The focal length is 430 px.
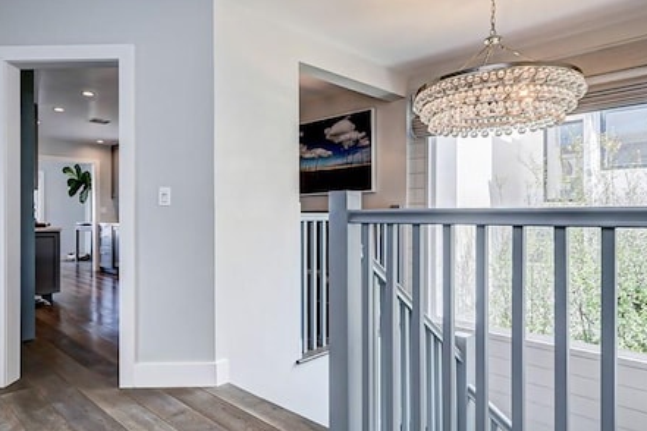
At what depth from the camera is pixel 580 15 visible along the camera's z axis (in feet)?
10.1

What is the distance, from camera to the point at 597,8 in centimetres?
296

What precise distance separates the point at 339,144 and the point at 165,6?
8.30 feet

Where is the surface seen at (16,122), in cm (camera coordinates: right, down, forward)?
(-187, -57, 244)

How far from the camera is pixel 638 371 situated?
10.1 ft

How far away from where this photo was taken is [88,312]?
13.8 ft

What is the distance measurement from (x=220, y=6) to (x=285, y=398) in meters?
2.62

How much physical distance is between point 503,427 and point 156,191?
7.34 ft

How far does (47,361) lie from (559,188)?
13.0 ft

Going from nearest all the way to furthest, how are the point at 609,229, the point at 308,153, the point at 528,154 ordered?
1. the point at 609,229
2. the point at 528,154
3. the point at 308,153

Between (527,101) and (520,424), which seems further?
(527,101)

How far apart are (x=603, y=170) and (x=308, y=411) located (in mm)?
2808

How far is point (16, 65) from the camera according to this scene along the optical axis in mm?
2394

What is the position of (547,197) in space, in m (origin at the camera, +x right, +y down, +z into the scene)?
(1.74, -0.14, 3.61)

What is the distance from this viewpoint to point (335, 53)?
3403mm

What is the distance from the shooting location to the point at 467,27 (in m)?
3.18

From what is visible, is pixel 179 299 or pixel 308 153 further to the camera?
pixel 308 153

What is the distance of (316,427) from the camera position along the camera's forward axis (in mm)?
2010

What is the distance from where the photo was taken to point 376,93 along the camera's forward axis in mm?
4016

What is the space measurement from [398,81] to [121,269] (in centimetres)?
297

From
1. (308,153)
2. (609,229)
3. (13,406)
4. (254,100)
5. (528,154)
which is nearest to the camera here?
(609,229)

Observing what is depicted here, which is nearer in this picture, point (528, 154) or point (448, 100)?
point (448, 100)

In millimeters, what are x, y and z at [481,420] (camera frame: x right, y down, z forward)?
(497, 654, 1439)
